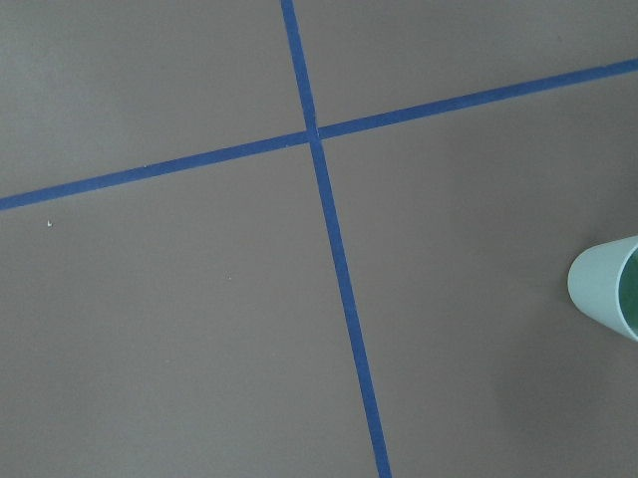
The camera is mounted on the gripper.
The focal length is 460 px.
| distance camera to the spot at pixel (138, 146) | 37.3 cm. |
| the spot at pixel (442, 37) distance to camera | 36.7 cm. |
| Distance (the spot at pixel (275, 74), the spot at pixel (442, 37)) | 13.5 cm. |
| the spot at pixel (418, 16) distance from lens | 36.8 cm. |
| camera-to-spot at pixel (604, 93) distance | 36.1 cm. |
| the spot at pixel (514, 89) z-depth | 36.4 cm. |
